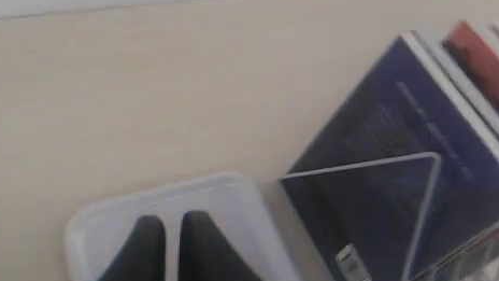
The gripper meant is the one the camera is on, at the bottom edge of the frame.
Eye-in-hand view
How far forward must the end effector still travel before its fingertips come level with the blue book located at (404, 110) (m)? Approximately 0.265 meters.
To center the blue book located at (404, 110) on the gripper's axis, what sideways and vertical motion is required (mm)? Move 166 millimeters to the right and 46 millimeters down.
